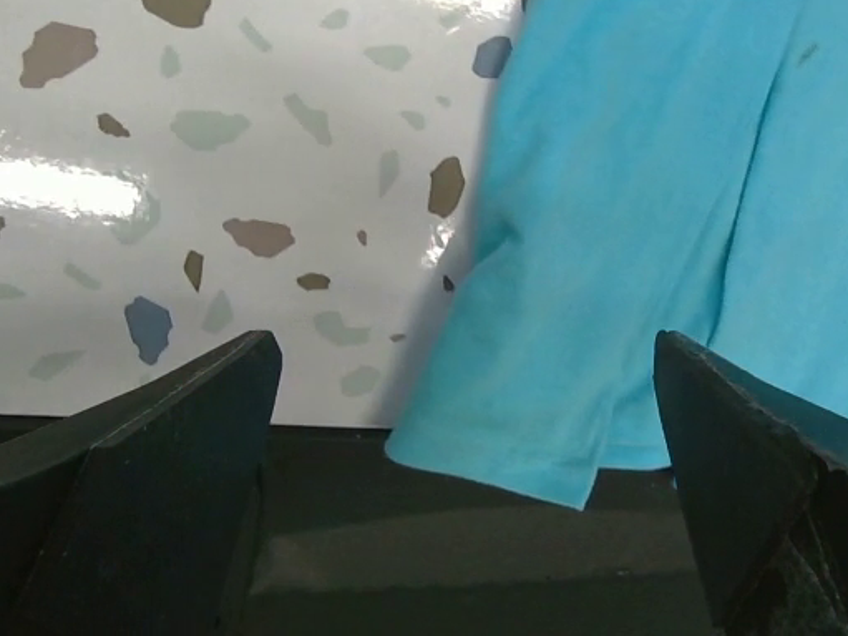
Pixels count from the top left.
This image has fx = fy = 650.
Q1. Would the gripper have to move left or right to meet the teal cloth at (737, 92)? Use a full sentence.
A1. Aligning the TCP with the teal cloth at (737, 92) requires a shift to the right.

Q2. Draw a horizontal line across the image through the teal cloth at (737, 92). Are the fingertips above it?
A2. No.

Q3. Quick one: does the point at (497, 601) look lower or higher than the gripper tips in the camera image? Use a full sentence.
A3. In the camera image, the point at (497, 601) appears lower than the gripper tips.

